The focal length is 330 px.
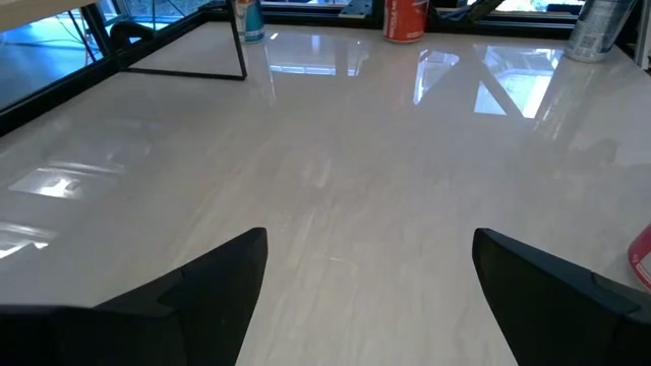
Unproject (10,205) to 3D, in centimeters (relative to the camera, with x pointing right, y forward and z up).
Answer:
(-26.6, 27.3, -1.6)

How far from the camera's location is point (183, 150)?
0.326 m

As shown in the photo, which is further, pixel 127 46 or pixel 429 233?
pixel 127 46

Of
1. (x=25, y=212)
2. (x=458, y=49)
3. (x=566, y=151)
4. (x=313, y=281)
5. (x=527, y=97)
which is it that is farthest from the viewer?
(x=458, y=49)

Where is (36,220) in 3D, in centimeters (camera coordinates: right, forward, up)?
(-23.4, 26.1, -2.7)

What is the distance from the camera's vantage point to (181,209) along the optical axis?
0.870 feet

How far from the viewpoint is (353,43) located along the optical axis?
53.7 cm

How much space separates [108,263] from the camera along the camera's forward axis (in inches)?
8.97

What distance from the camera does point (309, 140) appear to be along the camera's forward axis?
1.090 ft

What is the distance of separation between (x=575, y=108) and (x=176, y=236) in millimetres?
428

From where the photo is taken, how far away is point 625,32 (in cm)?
49.3

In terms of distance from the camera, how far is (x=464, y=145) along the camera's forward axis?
0.319 metres

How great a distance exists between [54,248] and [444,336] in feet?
0.901

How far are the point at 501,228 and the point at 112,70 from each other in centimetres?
53.5

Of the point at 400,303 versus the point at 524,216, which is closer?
the point at 400,303

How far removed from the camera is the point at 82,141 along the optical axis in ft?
1.125

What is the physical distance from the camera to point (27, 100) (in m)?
0.379

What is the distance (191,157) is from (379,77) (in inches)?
10.26

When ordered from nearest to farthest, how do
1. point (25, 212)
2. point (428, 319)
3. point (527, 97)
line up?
point (428, 319)
point (25, 212)
point (527, 97)

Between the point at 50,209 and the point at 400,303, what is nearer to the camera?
the point at 400,303

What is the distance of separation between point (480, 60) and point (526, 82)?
0.267ft

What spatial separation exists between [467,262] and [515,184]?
0.101 metres

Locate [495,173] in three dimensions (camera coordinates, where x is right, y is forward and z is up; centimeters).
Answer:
(14.7, 28.8, 1.2)
